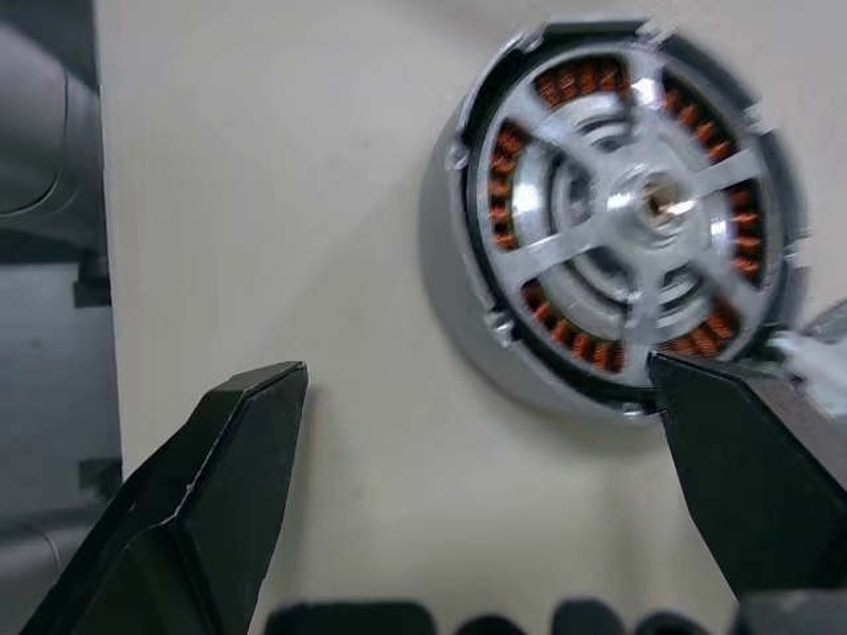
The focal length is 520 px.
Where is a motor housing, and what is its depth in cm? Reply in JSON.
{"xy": [465, 311], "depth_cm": 10.9}
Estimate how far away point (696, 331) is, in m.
0.114
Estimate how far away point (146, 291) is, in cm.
10.3
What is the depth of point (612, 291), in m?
0.109
